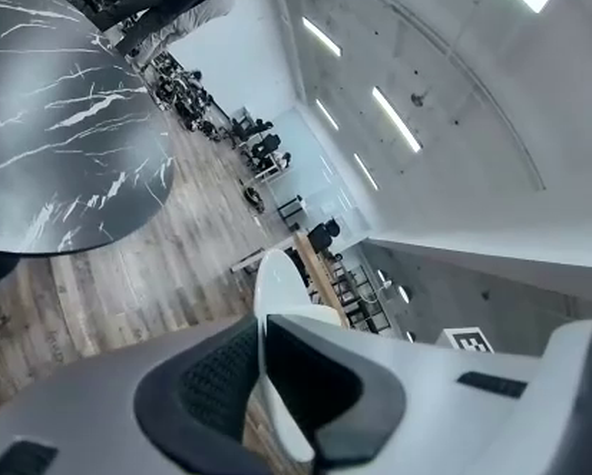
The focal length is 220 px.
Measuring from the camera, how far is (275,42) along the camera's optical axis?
4214 mm

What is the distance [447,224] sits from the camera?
4.23 meters

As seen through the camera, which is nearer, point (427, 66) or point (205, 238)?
point (205, 238)

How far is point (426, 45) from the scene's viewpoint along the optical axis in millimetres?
2274

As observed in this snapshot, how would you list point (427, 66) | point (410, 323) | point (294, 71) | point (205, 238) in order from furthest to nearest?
point (410, 323) > point (294, 71) > point (427, 66) > point (205, 238)

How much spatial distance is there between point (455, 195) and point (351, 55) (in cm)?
367.1

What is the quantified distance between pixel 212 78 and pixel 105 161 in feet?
19.13

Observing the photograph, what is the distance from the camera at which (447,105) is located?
2739mm

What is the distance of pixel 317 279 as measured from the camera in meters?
2.13

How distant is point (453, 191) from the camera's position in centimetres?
373.8

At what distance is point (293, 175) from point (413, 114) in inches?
125.26

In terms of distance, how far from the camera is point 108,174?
0.28m

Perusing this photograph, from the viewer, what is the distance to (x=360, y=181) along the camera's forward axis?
6.12 m

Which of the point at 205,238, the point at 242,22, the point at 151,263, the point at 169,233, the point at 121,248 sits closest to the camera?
the point at 121,248

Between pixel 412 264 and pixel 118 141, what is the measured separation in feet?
21.30

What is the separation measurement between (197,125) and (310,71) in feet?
14.43

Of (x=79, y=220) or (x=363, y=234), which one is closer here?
(x=79, y=220)

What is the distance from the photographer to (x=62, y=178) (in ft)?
0.60

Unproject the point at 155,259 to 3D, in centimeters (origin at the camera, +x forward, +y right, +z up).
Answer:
(117.9, -87.0, -15.4)

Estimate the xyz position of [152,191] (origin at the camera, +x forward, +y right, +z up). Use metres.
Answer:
(0.383, -0.299, 0.093)

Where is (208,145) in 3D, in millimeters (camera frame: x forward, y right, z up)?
(3226, -1455, 1549)

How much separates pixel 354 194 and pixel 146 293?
5.53m
